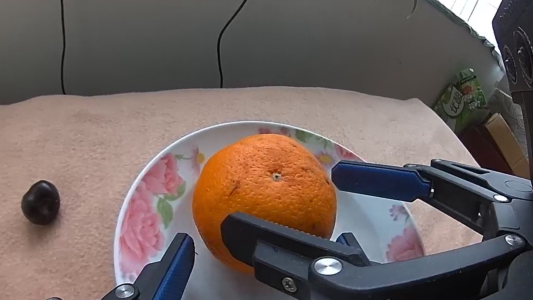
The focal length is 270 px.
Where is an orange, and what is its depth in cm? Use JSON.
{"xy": [264, 194], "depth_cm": 10.9}
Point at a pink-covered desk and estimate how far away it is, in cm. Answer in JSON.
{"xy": [51, 139], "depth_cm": 16.3}
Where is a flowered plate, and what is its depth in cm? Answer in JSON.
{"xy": [139, 227], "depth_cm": 12.0}
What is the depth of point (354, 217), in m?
0.176
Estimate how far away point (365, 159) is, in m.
0.247
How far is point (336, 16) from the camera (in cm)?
39.0
